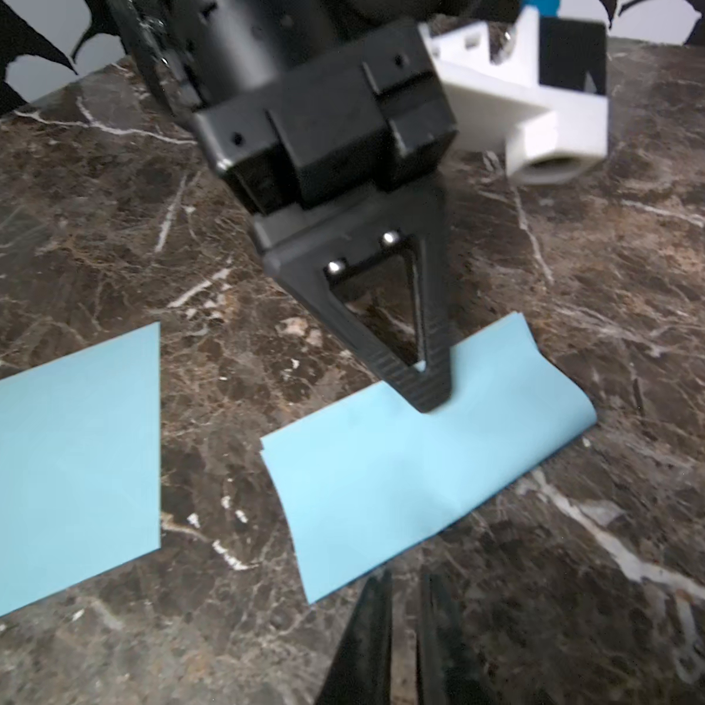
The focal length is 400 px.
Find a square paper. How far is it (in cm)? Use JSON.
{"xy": [420, 463], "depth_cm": 15.4}
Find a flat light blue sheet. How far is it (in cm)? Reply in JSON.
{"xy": [16, 452], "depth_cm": 18.3}
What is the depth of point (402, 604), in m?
0.132
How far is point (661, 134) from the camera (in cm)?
25.9
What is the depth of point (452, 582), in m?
0.134
